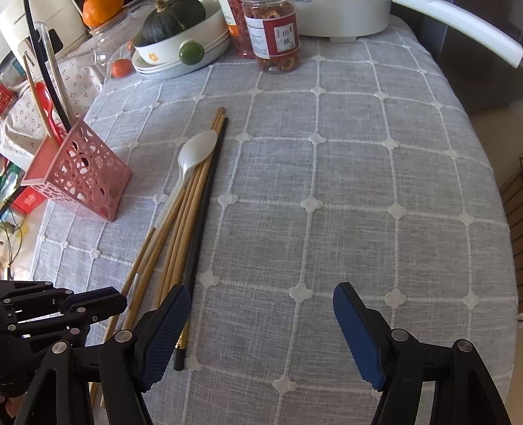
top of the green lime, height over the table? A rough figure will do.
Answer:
7 centimetres
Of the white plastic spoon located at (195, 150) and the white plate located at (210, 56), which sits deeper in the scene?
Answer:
the white plate
